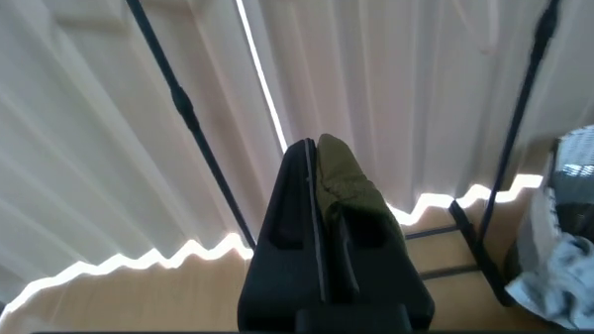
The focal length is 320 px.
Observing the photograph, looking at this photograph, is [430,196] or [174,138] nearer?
[174,138]

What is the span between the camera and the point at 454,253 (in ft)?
3.787

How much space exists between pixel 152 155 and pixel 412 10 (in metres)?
0.791

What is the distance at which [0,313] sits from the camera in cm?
136.2

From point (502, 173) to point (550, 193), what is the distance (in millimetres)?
149

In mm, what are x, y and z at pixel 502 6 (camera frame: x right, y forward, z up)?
(492, 781, 385)

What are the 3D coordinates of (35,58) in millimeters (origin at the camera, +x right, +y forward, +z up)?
(-632, 762, 260)

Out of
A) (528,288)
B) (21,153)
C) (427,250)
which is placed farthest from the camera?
(427,250)

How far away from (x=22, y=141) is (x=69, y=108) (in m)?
0.198

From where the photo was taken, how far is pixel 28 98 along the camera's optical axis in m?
0.815

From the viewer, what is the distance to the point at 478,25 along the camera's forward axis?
2.660ft

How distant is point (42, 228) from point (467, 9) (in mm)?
1550

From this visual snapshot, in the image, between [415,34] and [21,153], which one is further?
[21,153]

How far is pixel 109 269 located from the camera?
1.393 metres

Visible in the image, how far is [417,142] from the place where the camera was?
1044 mm

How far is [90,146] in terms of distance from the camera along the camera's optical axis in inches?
37.28

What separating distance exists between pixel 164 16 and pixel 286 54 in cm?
28.6

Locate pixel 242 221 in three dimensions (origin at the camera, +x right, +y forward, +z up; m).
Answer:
(-0.159, 0.927, -0.154)

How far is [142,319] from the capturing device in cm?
121.6

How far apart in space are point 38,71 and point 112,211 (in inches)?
20.71

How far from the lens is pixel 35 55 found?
75.7 centimetres

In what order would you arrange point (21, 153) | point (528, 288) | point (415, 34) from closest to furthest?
point (528, 288)
point (415, 34)
point (21, 153)

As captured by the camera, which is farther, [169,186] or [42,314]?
[42,314]
